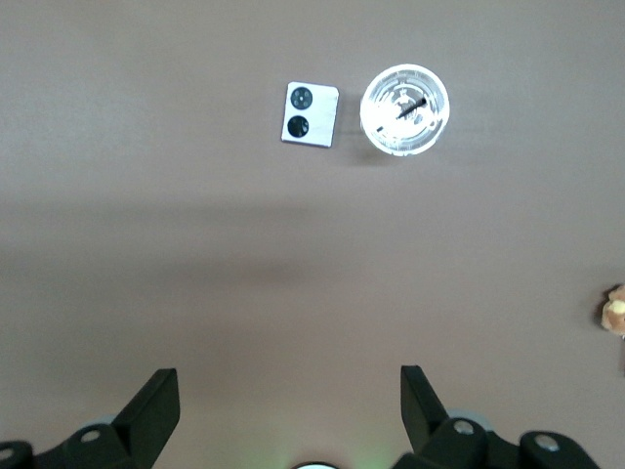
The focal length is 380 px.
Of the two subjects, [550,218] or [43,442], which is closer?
[550,218]

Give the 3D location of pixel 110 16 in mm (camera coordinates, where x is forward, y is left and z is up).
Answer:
(554, 303, 326)

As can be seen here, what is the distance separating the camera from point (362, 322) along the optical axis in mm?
628

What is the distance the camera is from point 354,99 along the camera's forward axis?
554mm

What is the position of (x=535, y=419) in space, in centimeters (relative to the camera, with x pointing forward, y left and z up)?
(64.1, -37.8, -31.5)

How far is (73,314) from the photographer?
665 millimetres

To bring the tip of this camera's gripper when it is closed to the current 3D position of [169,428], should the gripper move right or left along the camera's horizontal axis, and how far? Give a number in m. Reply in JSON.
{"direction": "left", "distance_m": 0.044}

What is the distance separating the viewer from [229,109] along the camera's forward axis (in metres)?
0.571

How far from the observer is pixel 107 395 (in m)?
0.696

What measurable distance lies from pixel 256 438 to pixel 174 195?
1.513 ft

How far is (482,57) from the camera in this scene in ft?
1.735

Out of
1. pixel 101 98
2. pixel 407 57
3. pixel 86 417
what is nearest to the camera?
pixel 407 57

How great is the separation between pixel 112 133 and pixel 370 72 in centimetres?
40.8

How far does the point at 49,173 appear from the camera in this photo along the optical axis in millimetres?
612

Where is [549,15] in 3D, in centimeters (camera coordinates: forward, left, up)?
(51.1, -32.0, 30.2)

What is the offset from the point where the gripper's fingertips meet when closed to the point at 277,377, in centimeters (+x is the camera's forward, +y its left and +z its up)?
(49.8, 5.4, -18.9)

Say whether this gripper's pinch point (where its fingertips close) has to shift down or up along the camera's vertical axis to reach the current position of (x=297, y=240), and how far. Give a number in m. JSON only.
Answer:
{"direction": "up", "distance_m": 0.052}

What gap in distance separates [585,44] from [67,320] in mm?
926

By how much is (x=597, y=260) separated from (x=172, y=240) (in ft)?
2.206

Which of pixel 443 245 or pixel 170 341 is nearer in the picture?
pixel 443 245

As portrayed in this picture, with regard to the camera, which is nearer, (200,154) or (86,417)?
(200,154)

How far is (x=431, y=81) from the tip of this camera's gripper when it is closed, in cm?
36.6

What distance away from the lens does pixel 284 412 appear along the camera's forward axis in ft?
2.218

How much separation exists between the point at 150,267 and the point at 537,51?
2.211ft

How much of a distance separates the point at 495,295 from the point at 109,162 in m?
0.653

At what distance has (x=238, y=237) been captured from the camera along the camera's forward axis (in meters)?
0.613

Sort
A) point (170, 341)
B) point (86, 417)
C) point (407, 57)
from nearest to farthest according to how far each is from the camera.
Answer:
point (407, 57) → point (170, 341) → point (86, 417)
